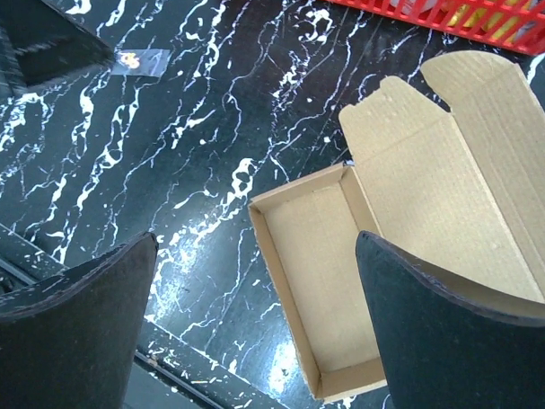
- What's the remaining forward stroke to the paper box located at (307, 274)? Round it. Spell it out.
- nine centimetres
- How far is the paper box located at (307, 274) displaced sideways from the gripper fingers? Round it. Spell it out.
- right by five centimetres
